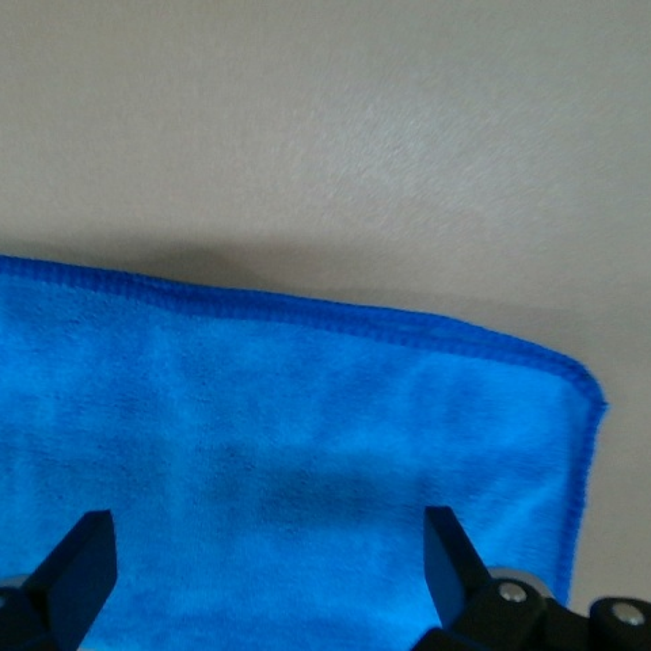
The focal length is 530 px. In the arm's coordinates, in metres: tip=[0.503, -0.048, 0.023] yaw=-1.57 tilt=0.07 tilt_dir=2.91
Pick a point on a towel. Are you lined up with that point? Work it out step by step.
Towel: at (266, 440)
Where the gripper would land: (274, 481)
Error right in the picture ≈ -0.003 m
Error up in the picture ≈ 0.016 m
Picture right, in the arm's axes = (cos(yaw), sin(yaw)) = (cos(-1.57), sin(-1.57)) = (0.001, -1.000)
Picture up, in the arm's axes = (-sin(yaw), cos(yaw)) = (1.000, 0.001)
Move = error right · picture right + error up · picture up = -0.003 · (0.001, -1.000) + 0.016 · (1.000, 0.001) = (0.016, 0.003) m
Goal = tip + move = (0.503, -0.048) + (0.016, 0.003) = (0.519, -0.045) m
Length of the move = √(0.016² + 0.003²) = 0.016 m
Lined up (within 0.02 m)? 0.016 < 0.02, so yes
